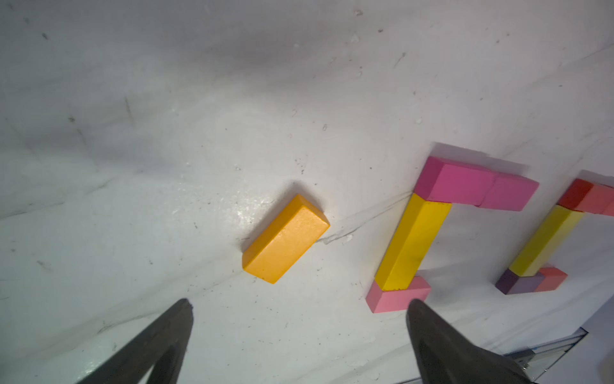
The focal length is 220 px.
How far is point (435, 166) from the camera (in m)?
0.155
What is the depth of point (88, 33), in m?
0.088
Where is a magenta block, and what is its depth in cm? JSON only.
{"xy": [508, 196], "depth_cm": 18.2}
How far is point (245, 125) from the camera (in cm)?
11.8
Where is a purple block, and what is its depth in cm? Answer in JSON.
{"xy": [512, 284], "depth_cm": 26.6}
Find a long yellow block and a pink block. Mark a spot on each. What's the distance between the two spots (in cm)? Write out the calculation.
Long yellow block: at (425, 213), depth ≈ 16.8 cm
Pink block: at (382, 300), depth ≈ 20.2 cm
Difference across the image ≈ 8.2 cm
Depth difference = 20.2 − 16.8 = 3.4 cm
Distance = √(difference across the image² + depth difference²) = √(8.2² + 3.4²) = 8.9 cm
